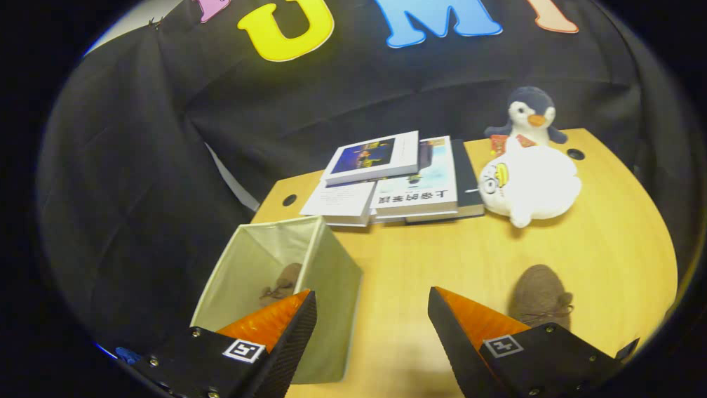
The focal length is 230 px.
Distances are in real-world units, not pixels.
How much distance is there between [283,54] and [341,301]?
2.602 ft

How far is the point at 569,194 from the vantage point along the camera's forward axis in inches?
9.98

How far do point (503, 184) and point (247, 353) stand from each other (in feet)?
1.354

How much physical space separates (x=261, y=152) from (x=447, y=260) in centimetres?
84.5

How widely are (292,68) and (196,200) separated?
0.708 m

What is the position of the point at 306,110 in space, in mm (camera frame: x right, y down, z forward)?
(-168, -350, 732)

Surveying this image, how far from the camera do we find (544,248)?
0.278m

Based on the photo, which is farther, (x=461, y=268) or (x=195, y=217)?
(x=195, y=217)

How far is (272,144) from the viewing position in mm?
863

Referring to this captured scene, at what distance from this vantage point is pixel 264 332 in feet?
0.290

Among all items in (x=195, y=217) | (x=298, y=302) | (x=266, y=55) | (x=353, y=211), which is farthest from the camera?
(x=195, y=217)

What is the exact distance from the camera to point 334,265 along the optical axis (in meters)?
0.317

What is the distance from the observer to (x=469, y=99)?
1.873 ft

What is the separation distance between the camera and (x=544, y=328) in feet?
0.190

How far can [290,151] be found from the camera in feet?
2.862

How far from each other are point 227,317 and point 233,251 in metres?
0.139

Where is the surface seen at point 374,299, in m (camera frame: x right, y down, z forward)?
(0.034, 0.198, 0.361)

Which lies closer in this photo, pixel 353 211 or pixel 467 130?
pixel 353 211

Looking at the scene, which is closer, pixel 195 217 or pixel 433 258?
pixel 433 258

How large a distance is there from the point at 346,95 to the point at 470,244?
2.002 ft

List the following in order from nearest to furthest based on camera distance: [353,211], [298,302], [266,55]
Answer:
[298,302] → [353,211] → [266,55]

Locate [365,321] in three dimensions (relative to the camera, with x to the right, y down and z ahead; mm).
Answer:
(17, 234, 335)

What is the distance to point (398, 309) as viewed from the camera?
0.329m
